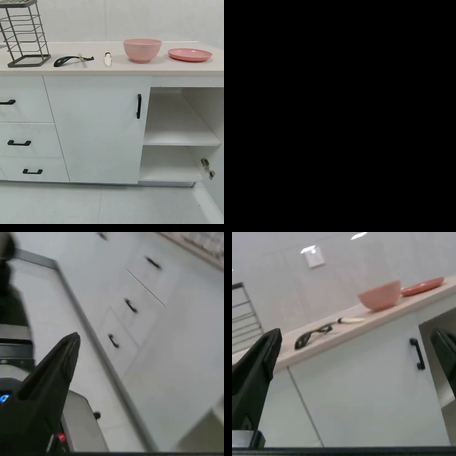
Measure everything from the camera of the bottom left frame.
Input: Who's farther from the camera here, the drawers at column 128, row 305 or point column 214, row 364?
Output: The drawers at column 128, row 305.
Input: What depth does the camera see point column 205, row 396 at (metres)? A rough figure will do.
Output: Approximately 0.61 metres.
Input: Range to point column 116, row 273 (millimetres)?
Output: Approximately 1118 millimetres.
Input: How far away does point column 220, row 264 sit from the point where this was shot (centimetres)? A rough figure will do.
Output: Approximately 58 centimetres.
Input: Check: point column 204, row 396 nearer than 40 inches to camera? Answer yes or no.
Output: Yes.
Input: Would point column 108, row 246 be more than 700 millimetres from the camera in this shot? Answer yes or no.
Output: Yes.
